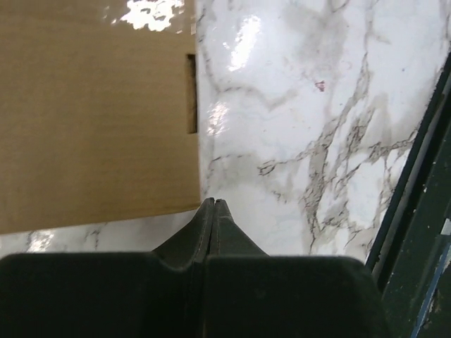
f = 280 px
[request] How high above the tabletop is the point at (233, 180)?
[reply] 0 centimeters
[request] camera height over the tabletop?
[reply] 16 centimeters
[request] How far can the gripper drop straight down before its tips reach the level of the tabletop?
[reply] 2 centimeters
